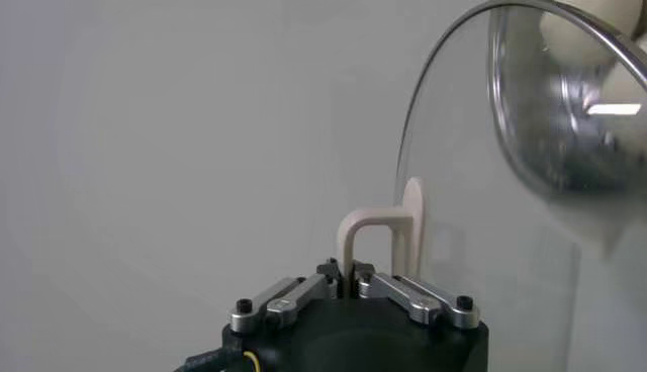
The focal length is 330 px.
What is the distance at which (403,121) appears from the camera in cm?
53.8

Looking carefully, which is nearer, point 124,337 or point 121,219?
point 121,219

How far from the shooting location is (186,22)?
1.784 ft

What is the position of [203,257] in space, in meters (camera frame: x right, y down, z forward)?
(-0.234, 0.130, 0.631)

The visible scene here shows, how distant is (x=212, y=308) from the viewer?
65.3cm

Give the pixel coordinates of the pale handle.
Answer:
(376,216)

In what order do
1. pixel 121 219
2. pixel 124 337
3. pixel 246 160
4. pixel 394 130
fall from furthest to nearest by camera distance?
pixel 124 337 > pixel 121 219 > pixel 246 160 > pixel 394 130

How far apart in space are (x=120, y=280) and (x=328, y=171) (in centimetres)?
47.9

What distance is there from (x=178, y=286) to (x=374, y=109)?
0.50 metres

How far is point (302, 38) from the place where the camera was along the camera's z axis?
529 millimetres

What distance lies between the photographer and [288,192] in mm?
585

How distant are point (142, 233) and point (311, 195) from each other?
342 mm

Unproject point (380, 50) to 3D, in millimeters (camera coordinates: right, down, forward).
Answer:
(85, -218, 520)

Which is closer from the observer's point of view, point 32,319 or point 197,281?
point 197,281

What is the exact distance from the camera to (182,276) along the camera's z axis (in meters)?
0.65

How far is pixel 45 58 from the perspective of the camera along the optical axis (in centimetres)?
58.4

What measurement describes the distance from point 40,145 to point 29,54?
161 millimetres

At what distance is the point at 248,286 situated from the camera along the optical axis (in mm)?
633
